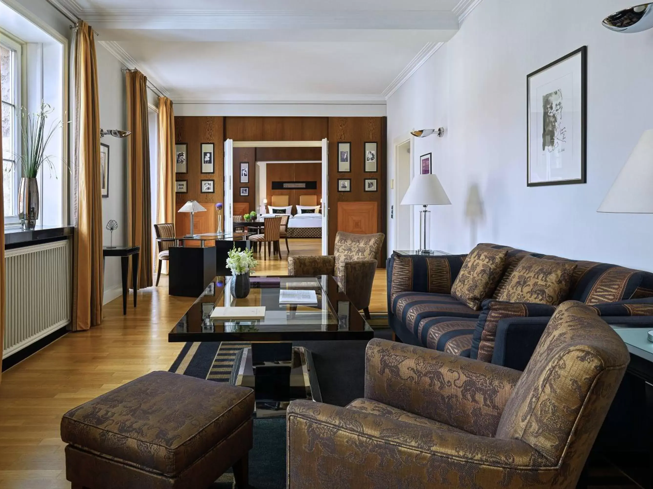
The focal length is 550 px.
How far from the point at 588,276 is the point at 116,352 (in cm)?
318

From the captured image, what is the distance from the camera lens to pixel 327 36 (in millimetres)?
5403

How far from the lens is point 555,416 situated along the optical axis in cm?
112

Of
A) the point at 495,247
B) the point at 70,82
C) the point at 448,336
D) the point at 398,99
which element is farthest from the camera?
the point at 398,99

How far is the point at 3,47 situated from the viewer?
14.4 feet

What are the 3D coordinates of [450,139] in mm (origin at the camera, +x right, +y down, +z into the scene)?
(1291, -1086, 5672)

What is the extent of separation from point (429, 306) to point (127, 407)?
6.79 feet

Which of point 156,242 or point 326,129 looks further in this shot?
point 326,129

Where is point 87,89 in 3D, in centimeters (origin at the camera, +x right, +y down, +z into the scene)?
(-206, -134, 477)

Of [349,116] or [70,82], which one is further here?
[349,116]

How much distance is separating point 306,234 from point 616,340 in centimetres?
1485

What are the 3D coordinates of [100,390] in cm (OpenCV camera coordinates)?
(-130, 84, 317)

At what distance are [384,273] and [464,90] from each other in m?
3.87

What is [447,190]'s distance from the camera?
580 cm

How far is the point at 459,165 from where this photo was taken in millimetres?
5374

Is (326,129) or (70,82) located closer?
(70,82)

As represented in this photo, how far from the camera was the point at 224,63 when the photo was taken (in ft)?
23.0

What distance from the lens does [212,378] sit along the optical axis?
339 centimetres

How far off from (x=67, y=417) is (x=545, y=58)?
11.2 ft

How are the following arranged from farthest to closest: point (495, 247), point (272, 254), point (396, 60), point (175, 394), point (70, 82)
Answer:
point (272, 254) > point (396, 60) > point (70, 82) > point (495, 247) > point (175, 394)

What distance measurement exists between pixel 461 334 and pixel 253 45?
4.63 m

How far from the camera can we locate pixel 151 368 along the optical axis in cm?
361

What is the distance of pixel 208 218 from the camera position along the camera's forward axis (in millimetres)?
9463
